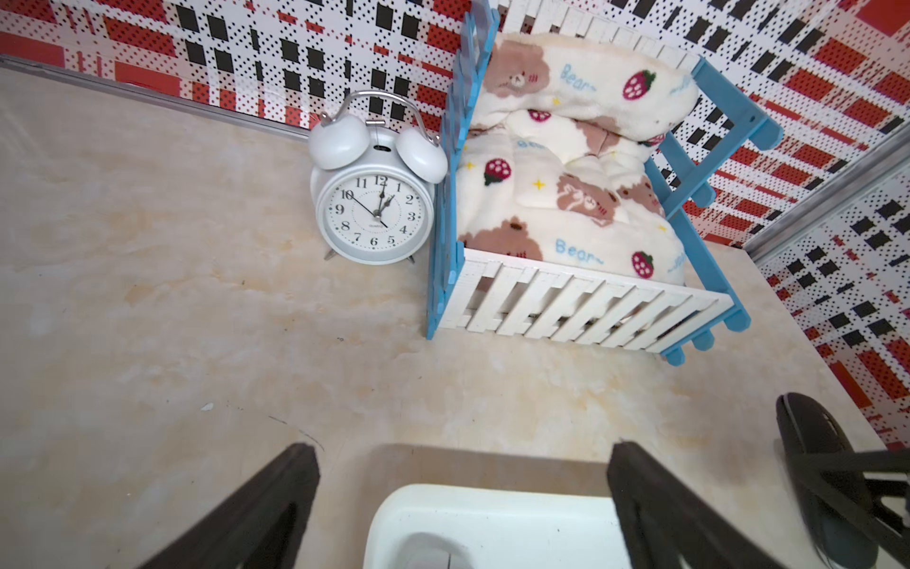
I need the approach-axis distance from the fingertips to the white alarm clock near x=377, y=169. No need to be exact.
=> Roughly 20 cm.
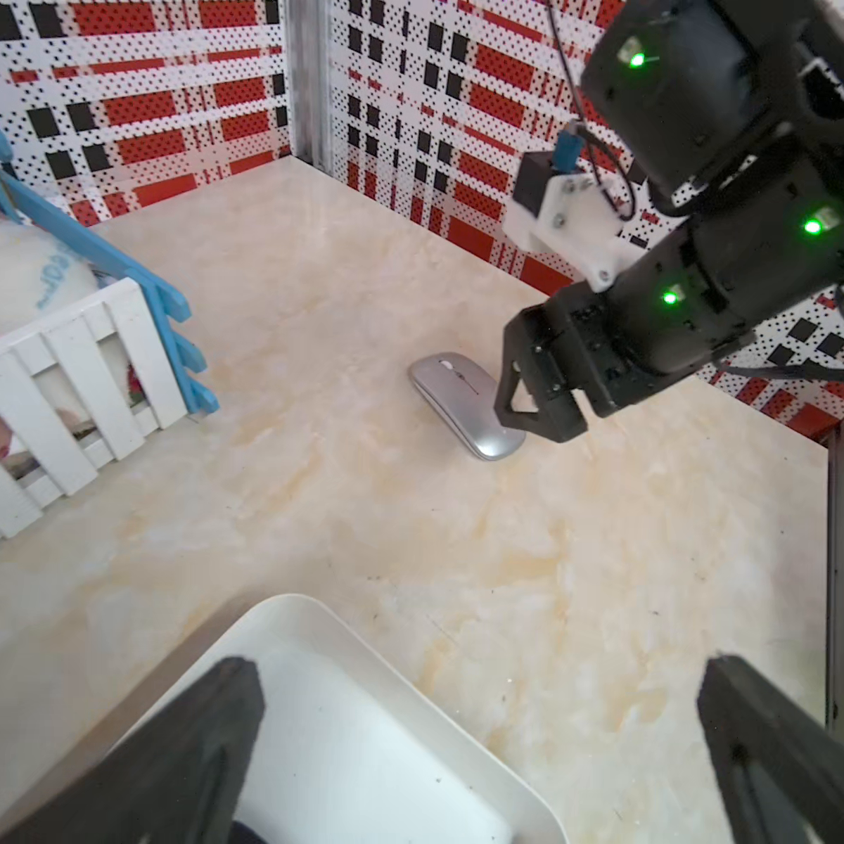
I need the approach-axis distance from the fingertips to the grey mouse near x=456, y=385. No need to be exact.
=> Roughly 29 cm.
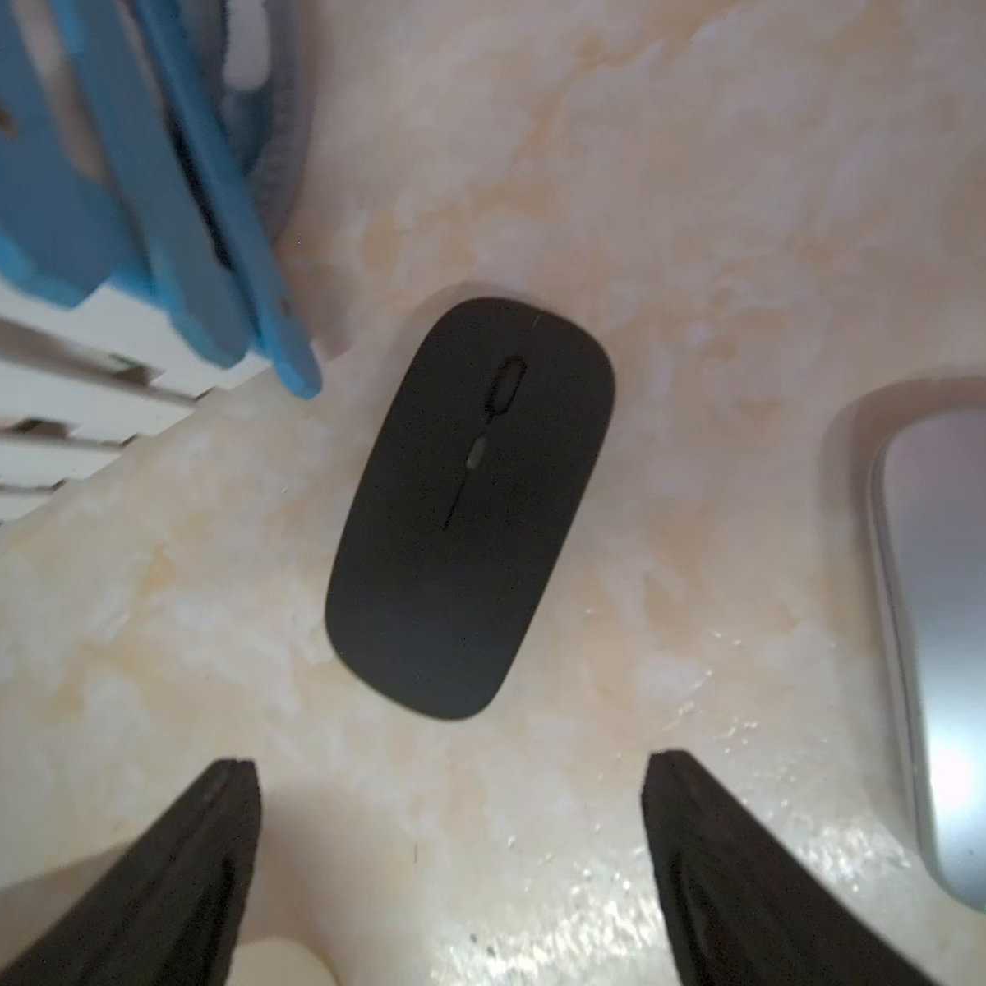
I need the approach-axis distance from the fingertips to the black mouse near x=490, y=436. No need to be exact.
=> Roughly 8 cm.
